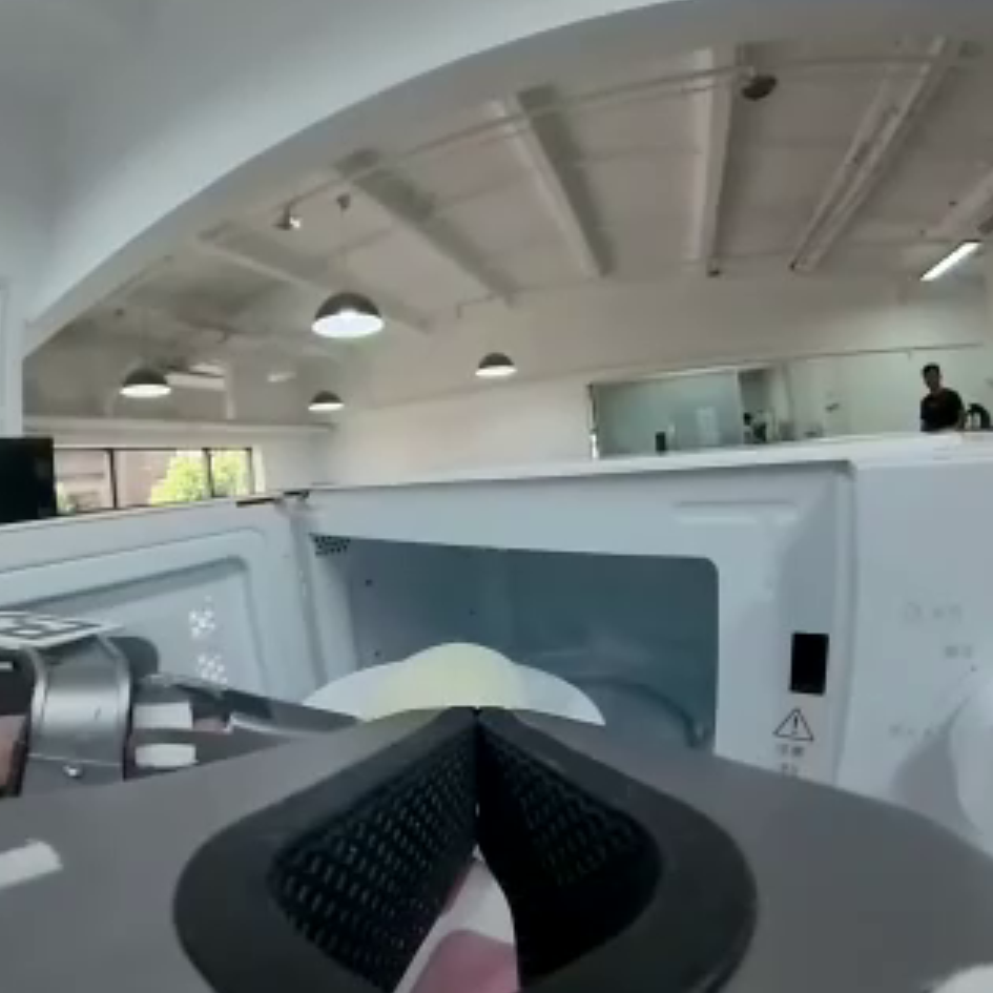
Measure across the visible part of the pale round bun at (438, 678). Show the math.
True size: about 6.9 cm
Opposite edges: (383, 682), (519, 673)
Apparent size = sqrt((519 - 383)^2 + (682 - 673)^2) = 136 px
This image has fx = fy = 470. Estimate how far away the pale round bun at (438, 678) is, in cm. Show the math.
Depth = focal length * true size / apparent size = 470 * 6.9 / 136 = 23.8 cm
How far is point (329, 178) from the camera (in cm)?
295.9
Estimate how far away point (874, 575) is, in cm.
10.3
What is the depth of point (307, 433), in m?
5.430
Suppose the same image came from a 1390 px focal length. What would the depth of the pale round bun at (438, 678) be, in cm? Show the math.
Depth = focal length * true size / apparent size = 1390 * 6.9 / 136 = 70.5 cm
